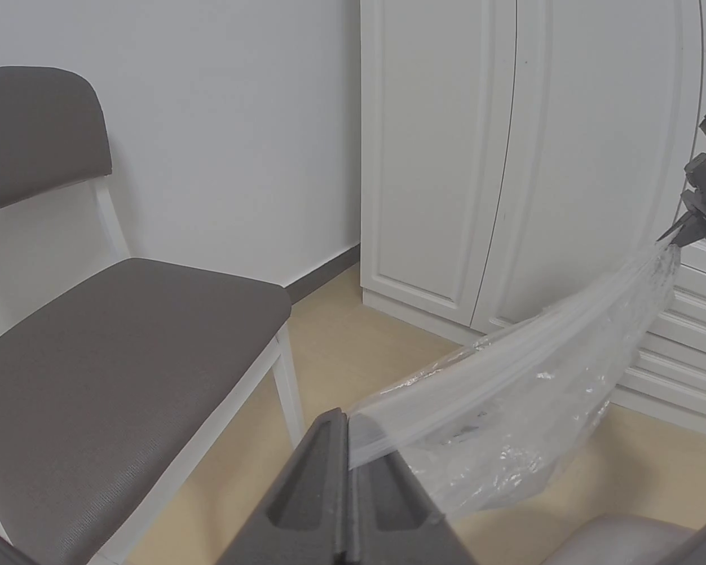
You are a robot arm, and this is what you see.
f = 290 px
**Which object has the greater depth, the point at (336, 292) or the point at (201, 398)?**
The point at (336, 292).

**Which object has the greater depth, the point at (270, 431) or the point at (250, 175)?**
The point at (250, 175).

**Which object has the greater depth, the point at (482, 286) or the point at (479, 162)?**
The point at (482, 286).

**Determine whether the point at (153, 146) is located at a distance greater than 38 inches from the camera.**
No.

